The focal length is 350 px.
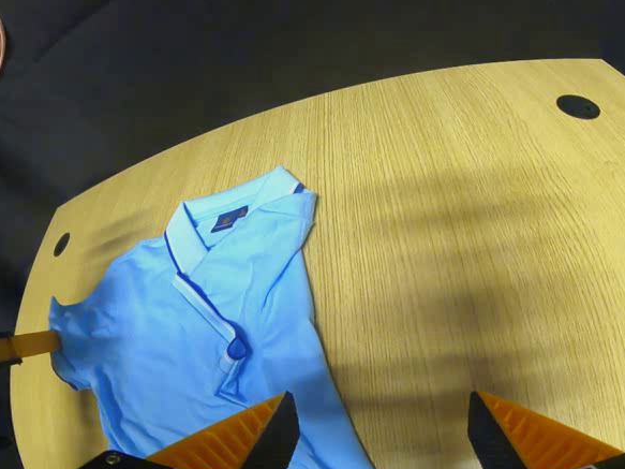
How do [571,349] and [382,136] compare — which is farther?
[382,136]

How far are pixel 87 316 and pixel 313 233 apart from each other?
0.328m

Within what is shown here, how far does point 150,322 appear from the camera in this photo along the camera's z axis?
12.46 inches

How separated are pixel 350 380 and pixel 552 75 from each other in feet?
1.557

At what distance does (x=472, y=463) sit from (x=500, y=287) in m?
0.140

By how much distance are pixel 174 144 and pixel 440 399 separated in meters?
0.561

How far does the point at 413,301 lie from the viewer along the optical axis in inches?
9.15

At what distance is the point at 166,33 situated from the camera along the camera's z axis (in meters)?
0.326

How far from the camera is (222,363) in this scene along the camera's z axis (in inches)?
9.15

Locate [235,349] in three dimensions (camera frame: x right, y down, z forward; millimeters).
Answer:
(-63, 98, 247)

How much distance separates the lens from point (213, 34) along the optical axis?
348mm

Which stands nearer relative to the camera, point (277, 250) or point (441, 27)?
point (277, 250)

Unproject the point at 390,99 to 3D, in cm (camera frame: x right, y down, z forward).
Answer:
(9.2, -19.8, 39.9)

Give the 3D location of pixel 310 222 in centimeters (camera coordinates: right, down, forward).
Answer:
(-0.2, -1.2, 30.5)

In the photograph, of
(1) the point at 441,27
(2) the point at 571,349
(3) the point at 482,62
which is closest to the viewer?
(2) the point at 571,349

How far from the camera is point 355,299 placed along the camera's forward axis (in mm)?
252

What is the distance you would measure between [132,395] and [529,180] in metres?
0.439

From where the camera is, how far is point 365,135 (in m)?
0.368

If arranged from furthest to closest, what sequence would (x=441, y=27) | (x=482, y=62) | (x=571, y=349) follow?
(x=482, y=62), (x=441, y=27), (x=571, y=349)

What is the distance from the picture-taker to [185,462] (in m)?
0.083

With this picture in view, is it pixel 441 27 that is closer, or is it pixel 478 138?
pixel 478 138

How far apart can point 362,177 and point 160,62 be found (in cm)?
33.1

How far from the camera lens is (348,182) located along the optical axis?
1.083 feet
